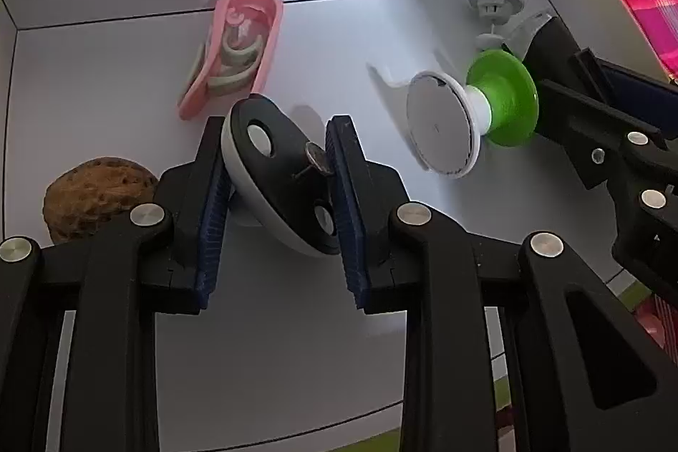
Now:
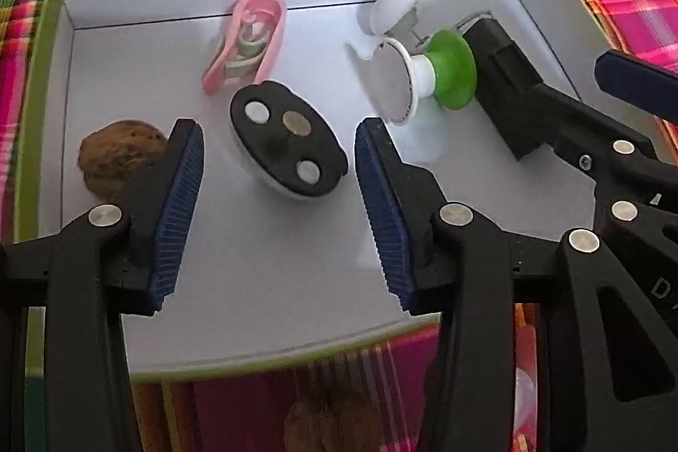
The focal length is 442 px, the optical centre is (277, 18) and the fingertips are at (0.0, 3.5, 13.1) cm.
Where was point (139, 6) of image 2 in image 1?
[96, 1]
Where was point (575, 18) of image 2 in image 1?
[607, 15]
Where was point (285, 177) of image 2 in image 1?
[297, 225]
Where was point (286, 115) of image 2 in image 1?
[308, 147]
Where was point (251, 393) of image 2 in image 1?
out of view
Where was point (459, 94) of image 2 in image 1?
[518, 130]
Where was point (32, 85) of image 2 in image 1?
out of view
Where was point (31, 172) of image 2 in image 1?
out of view
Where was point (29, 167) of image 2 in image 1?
out of view
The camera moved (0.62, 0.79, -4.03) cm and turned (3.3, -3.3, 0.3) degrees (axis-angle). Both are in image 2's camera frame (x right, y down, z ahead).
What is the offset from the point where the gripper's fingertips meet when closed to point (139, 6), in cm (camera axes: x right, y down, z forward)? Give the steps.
In image 1: (96, 1)
Lens distortion: small
Corrected for the turn = (96, 1) rotated by (-3.3, 3.3, -0.3) degrees = (125, 27)
Disparity in y = 27 - 6 = 21 px
Pixels from centre = 27 - 18 = 9 px
Depth = (focal length * move down - pixels from centre * move ahead) / disparity = (442 * 0.79 - 9 * (-4.03)) / 21 = (349.18 - (-36.27)) / 21 = 385.45 / 21 = 18.4 cm
Right of the camera ≈ -5.9 cm
Down from the camera ≈ -0.5 cm
Offset = (right, down, depth) - fingertips = (-5.9, -0.5, 18.4) - (0.0, 3.5, 13.1) = (-5.9, -4.0, 5.3) cm
Would the fingertips close on that exact spot? no
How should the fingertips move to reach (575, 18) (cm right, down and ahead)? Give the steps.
In image 1: (607, 15)
Lens distortion: too large to triangulate
Depth ≈ 18.4 cm
Right of the camera ≈ 14.8 cm
Down from the camera ≈ 0.0 cm
Offset = (right, down, depth) - fingertips = (14.8, 0.0, 18.4) - (0.0, 3.5, 13.1) = (14.8, -3.5, 5.3) cm
Would the fingertips close on that exact spot? no
